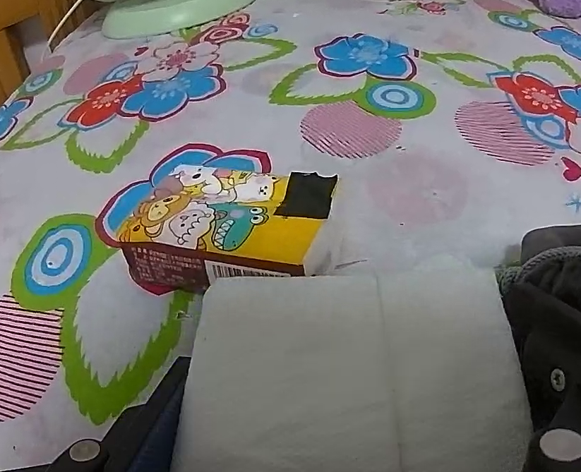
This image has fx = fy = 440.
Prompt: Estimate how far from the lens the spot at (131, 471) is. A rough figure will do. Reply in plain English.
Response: It's 7 cm away.

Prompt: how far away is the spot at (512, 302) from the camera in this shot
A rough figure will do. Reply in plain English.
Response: Somewhere near 10 cm.

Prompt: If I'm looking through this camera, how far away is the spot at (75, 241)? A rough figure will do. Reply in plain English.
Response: 19 cm, roughly.

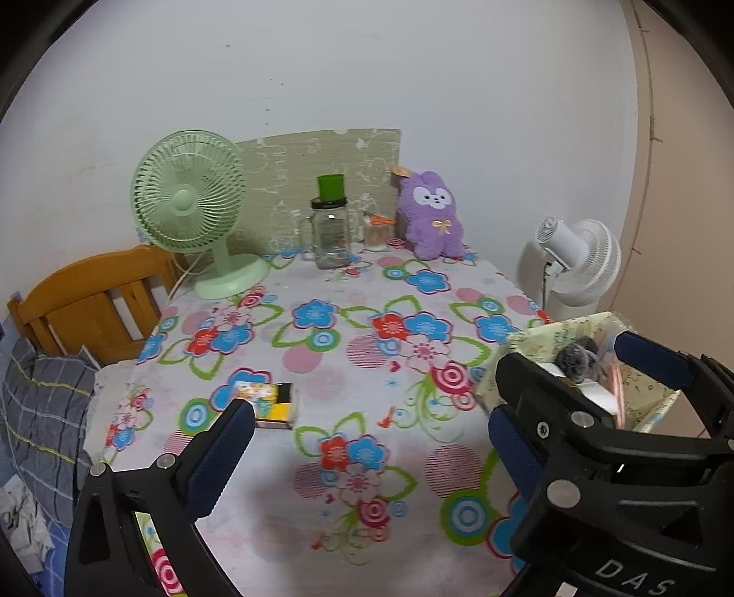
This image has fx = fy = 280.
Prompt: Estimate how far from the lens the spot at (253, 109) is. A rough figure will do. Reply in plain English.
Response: It's 45 cm away.

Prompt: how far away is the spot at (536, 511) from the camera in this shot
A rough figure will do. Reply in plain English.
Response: Somewhere near 4 cm.

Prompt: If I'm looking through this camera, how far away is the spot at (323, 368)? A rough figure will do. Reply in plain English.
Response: 35 cm, roughly.

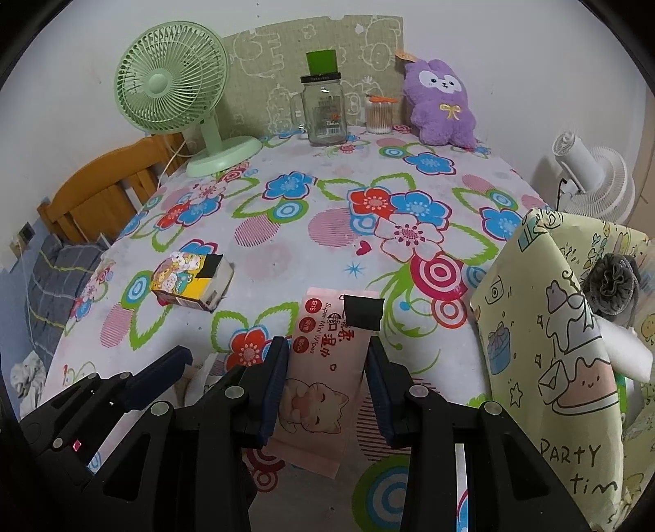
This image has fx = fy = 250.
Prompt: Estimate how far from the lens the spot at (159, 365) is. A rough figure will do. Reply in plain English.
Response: It's 12 cm away.

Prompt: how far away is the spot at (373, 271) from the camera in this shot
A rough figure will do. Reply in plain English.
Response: Somewhere near 21 cm.

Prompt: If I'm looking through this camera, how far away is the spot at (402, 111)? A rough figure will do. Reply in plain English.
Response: 47 cm, roughly.

